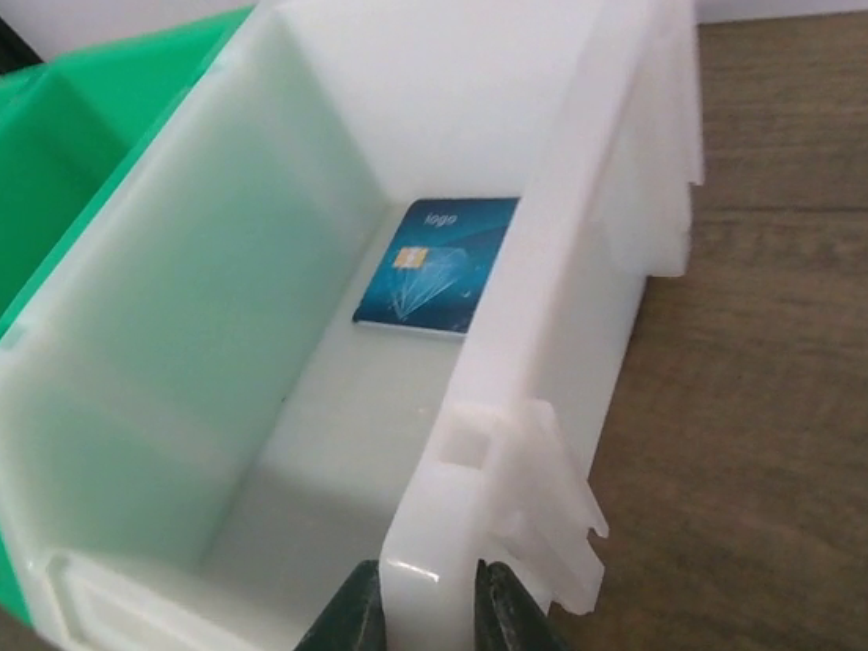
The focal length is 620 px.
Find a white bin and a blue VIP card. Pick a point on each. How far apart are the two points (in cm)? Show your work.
White bin: pixel (197, 444), depth ~ 16.8 cm
Blue VIP card: pixel (431, 275), depth ~ 19.2 cm
Gap in the image plane ~ 8.2 cm
Depth gap = 19.2 - 16.8 = 2.4 cm
Total distance = sqrt(gap in the image plane**2 + depth gap**2) = sqrt(8.2**2 + 2.4**2) = 8.5 cm
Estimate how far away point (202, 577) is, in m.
0.174
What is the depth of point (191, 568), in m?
0.174
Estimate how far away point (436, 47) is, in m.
0.169
